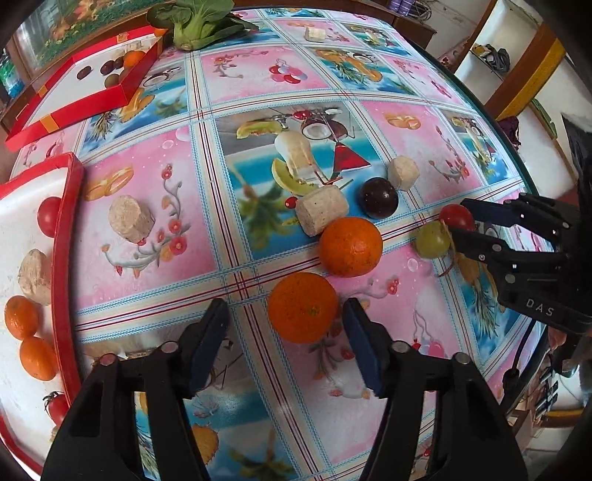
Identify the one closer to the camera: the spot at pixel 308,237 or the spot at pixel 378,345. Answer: the spot at pixel 378,345
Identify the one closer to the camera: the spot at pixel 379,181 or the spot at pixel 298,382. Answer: the spot at pixel 298,382
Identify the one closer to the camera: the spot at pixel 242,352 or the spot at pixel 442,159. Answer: the spot at pixel 242,352
